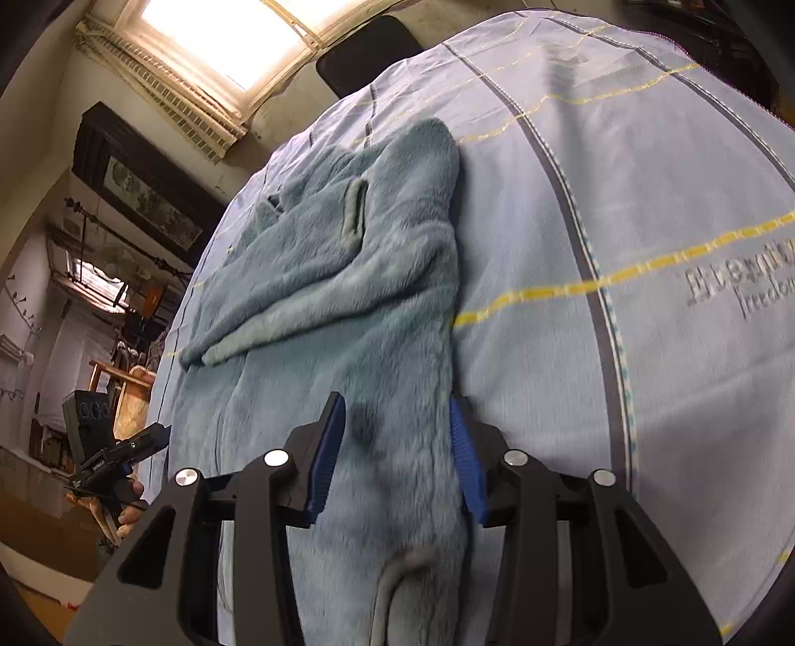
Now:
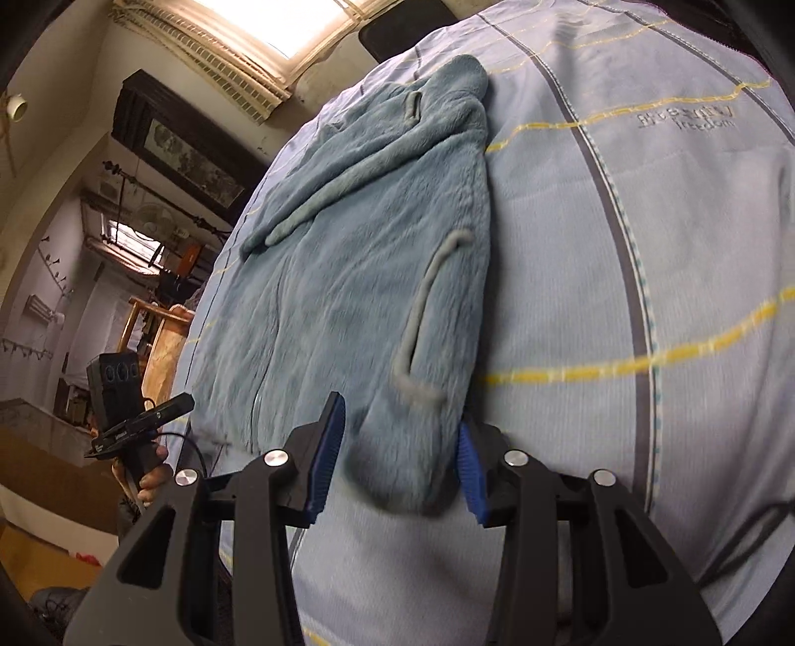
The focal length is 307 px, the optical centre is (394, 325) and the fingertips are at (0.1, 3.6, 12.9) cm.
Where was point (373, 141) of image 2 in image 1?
[303, 268]
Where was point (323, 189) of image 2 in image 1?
[250, 324]
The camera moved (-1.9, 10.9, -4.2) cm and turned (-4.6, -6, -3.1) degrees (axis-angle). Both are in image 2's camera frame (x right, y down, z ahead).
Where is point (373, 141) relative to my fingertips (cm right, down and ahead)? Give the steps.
Match in image 1: (303, 268)
Lens distortion: too large to triangulate
Depth by eye ≈ 23.6 cm
Right of the camera ≈ -1.9 cm
Down from the camera ≈ -16.4 cm
From the fingertips = (right, down, depth) - fingertips = (-1.9, -16.4, 23.6) - (0.1, 3.6, 12.9) = (-2.0, -20.0, 10.7) cm
Is that point where the fingertips would close? no
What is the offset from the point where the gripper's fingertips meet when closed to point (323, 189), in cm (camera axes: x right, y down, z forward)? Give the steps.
Match in image 1: (250, 324)
Lens distortion: too large to triangulate
Depth by eye ≈ 27.1 cm
Right of the camera ≈ -6.9 cm
Down from the camera ≈ -13.3 cm
From the fingertips = (right, down, depth) - fingertips = (-6.9, -13.3, 27.1) - (0.1, 3.6, 12.9) = (-7.0, -16.9, 14.2) cm
Is that point where the fingertips would close? no
